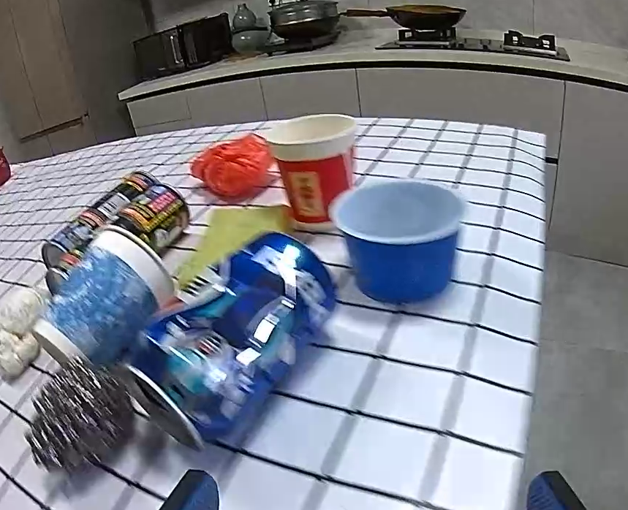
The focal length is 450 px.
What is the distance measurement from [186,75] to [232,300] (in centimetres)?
211.7

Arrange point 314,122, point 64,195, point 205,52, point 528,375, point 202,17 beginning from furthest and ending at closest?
point 202,17 > point 205,52 > point 64,195 > point 314,122 > point 528,375

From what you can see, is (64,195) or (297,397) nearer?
(297,397)

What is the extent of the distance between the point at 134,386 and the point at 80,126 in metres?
2.397

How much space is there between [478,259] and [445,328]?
2.98 inches

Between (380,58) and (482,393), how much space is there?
5.282 feet

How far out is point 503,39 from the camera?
64.85 inches

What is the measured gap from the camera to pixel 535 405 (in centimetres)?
111.4

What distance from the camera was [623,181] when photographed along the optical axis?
1379mm

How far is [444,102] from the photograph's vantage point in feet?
5.127

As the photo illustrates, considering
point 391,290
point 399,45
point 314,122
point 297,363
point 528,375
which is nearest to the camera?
point 528,375

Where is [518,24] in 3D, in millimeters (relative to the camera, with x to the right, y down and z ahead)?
(861, -1107, 1714)

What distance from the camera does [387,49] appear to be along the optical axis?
161.1 cm

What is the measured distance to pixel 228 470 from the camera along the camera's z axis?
192 mm

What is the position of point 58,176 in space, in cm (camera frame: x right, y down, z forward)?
(-48.1, -17.2, 74.7)

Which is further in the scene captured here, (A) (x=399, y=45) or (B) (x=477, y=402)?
(A) (x=399, y=45)

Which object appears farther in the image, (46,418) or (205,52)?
(205,52)

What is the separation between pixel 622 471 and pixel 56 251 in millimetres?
1282

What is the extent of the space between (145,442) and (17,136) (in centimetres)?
300.6

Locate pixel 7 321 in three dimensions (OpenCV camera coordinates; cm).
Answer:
(-24.2, 3.6, 29.2)

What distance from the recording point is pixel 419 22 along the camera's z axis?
5.391ft

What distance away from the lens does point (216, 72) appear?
190.8cm

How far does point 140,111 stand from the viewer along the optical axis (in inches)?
86.32
